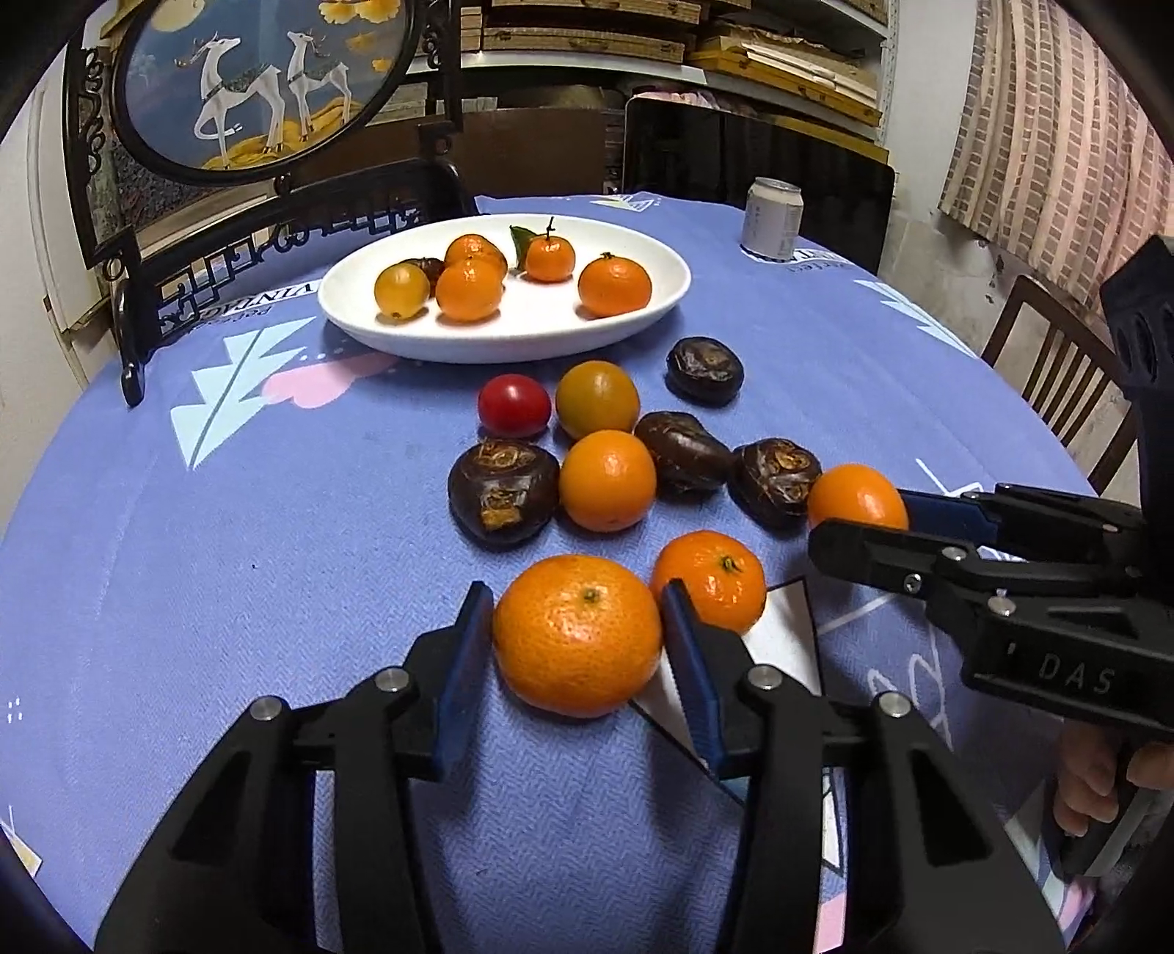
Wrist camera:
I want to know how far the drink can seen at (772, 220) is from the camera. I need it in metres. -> The camera is 0.398 metres from the drink can seen at (772, 220).
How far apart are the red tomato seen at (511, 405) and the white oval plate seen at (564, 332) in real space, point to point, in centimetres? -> ~4.5 centimetres
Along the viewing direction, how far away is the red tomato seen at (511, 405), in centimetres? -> Estimated at 18.5 centimetres.
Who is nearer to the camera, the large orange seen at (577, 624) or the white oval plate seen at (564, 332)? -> The large orange is in front.
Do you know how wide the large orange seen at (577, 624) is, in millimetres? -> About 43 millimetres.
